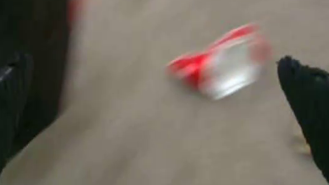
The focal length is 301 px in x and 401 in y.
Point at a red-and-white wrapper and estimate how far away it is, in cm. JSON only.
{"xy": [221, 61], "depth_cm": 52.8}
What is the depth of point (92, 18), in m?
0.661
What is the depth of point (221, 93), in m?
0.527
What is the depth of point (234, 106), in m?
0.514
